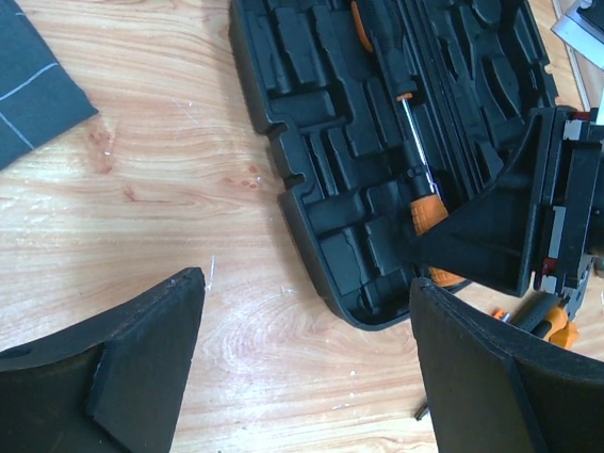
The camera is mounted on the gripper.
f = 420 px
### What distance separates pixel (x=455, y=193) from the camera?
32.2 cm.

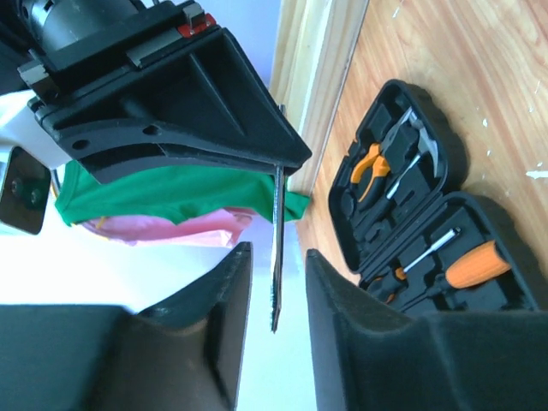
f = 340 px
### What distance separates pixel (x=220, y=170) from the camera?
66.5 cm.

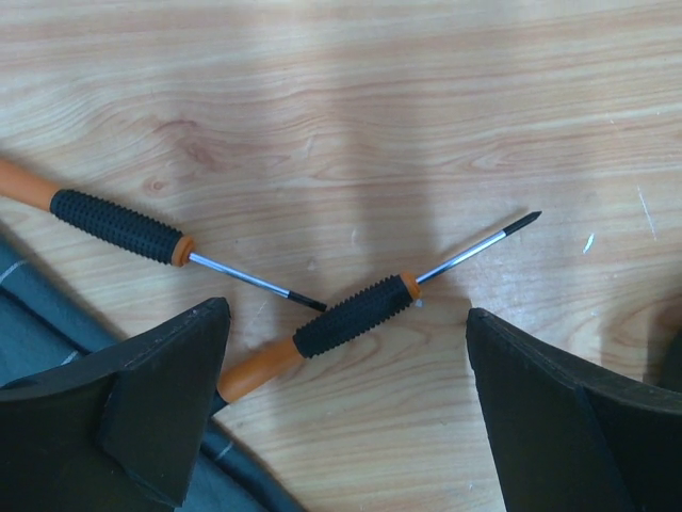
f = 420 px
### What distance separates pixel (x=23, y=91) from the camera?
14.1 cm.

